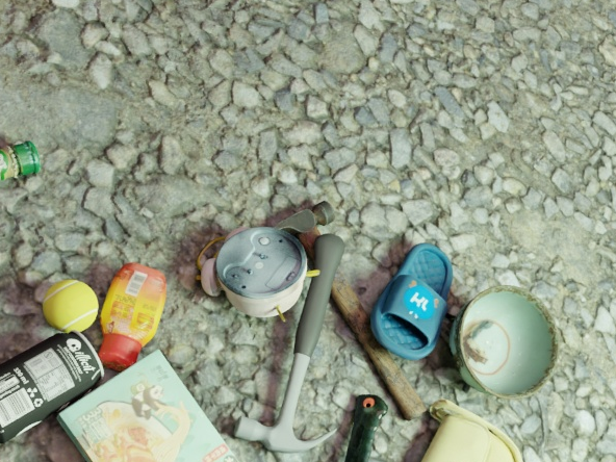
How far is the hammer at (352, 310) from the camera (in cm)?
132.6
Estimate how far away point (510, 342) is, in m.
1.31
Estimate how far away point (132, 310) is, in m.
1.17
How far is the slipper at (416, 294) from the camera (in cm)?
133.6
